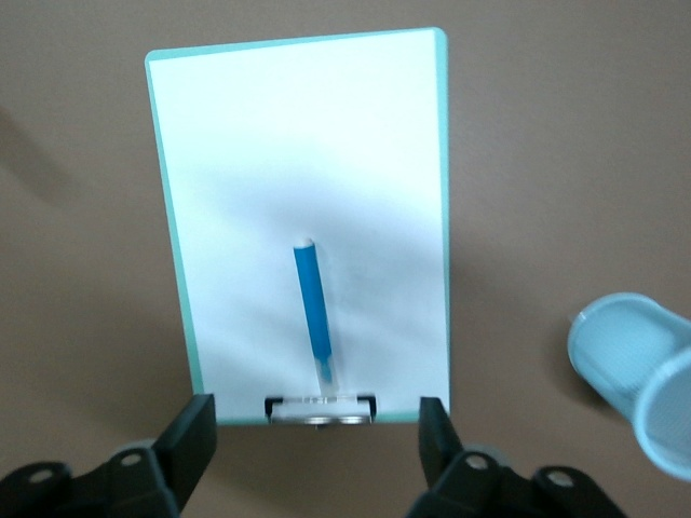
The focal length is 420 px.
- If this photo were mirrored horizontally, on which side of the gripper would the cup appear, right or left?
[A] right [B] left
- B
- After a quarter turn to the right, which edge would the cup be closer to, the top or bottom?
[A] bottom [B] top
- A
